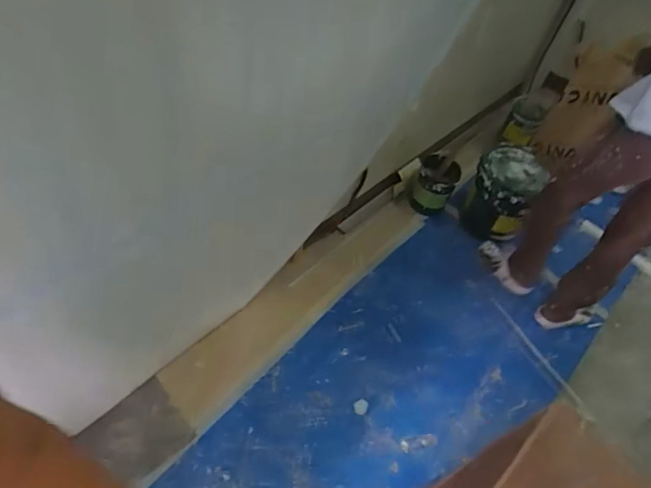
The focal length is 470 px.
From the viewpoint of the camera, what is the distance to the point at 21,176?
103.7 cm

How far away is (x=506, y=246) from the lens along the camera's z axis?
1879 millimetres

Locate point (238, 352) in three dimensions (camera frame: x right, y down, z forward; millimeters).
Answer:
(-283, 352, 1515)

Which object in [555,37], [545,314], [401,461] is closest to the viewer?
[401,461]

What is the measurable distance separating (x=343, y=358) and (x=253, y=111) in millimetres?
991

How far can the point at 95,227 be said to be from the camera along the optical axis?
3.779 ft

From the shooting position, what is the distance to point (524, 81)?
234.5cm

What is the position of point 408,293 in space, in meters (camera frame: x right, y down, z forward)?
(0.309, 0.184, 1.725)

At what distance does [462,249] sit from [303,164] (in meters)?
1.002

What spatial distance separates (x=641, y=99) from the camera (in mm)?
1085

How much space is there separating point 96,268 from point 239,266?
1.251 feet

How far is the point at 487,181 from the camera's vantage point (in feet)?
5.666

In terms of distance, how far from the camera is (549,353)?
1678mm

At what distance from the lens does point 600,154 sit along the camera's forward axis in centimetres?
125.6

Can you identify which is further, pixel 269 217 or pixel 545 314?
pixel 545 314

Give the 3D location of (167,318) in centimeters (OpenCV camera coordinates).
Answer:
(-48.4, 22.9, 142.9)

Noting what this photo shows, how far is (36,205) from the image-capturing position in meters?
1.096

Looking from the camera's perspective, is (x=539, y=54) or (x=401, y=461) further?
(x=539, y=54)

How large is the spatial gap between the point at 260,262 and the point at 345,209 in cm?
59.5

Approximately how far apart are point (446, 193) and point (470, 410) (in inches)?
33.15

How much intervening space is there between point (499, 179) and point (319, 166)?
3.045ft

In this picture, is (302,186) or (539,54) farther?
(539,54)

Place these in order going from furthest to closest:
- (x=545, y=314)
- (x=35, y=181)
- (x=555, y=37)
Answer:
(x=555, y=37), (x=545, y=314), (x=35, y=181)
